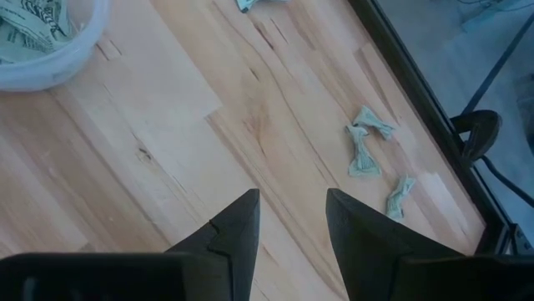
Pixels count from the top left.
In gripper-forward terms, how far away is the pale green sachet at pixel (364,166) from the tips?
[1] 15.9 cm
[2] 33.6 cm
1
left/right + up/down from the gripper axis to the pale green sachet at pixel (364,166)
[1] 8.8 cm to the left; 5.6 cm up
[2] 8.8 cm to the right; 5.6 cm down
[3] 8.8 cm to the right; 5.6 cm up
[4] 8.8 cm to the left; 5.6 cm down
2
